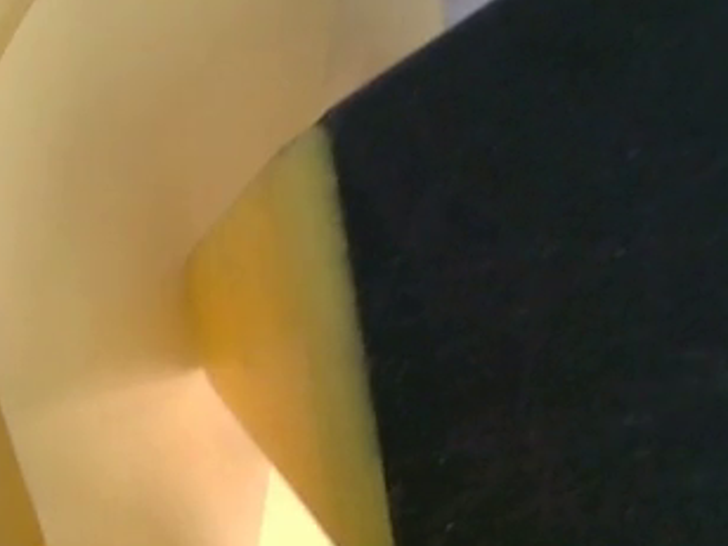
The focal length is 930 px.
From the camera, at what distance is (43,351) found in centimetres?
9.7

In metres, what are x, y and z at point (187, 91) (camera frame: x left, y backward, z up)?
(0.021, -0.111, 0.022)

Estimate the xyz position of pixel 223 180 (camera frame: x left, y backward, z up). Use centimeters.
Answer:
(1.8, -11.5, 1.1)

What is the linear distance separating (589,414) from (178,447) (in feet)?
0.214

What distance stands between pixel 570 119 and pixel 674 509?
2.4 centimetres

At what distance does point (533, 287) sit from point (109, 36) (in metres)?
0.064

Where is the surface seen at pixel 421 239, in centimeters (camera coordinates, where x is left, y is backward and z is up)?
(-0.4, -6.3, 0.2)

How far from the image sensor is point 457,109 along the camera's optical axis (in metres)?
0.060

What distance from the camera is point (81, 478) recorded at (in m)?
0.101

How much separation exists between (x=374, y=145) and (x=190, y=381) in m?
0.057

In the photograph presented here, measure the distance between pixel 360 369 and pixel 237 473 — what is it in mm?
55

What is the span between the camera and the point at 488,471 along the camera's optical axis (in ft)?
0.207

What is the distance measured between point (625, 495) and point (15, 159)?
0.068 m

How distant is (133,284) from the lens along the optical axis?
10.5 centimetres

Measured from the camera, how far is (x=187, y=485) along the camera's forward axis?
11.2 centimetres

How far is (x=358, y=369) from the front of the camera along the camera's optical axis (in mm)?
68

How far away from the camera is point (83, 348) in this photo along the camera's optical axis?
0.329ft

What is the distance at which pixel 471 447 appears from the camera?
2.50 inches
